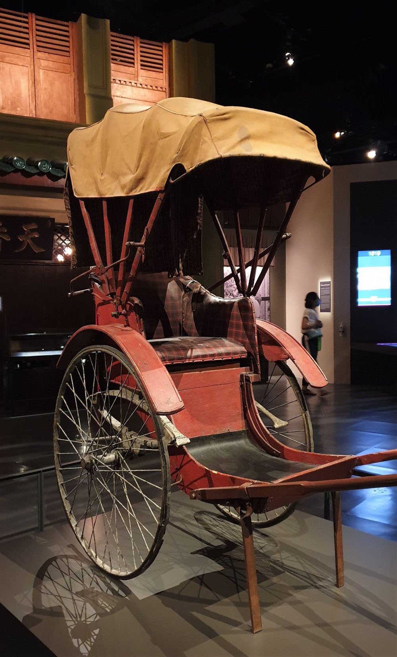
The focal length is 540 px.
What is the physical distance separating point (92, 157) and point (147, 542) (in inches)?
77.2

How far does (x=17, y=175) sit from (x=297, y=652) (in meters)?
5.93

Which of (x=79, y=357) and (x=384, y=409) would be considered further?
(x=384, y=409)

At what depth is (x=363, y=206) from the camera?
798cm

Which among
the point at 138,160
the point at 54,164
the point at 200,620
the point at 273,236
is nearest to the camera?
the point at 200,620

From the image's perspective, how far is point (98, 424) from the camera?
2.60 metres

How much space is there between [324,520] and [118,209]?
2069 millimetres

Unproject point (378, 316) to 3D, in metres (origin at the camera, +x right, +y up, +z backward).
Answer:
(2.65, 0.17, -7.99)

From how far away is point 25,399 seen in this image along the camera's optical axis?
633 cm

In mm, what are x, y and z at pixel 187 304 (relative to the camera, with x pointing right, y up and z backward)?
(-69, 145, -3318)

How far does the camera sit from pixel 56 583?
2.36 metres

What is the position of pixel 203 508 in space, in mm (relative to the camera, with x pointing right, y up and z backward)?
(31, -1051, -3166)

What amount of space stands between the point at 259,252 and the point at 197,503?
1538 mm

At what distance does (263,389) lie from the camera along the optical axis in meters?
7.74

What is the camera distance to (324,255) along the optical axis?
8320 millimetres

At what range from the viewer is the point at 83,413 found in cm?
646

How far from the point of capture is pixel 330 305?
321 inches

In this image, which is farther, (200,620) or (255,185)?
(255,185)

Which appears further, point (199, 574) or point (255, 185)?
point (255, 185)

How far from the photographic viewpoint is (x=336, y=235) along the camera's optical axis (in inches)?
319

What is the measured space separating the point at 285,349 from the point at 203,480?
33.0 inches

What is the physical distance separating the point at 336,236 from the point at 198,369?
6065 mm

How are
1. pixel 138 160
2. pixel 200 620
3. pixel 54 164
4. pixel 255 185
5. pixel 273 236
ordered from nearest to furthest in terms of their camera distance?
pixel 200 620
pixel 138 160
pixel 255 185
pixel 54 164
pixel 273 236
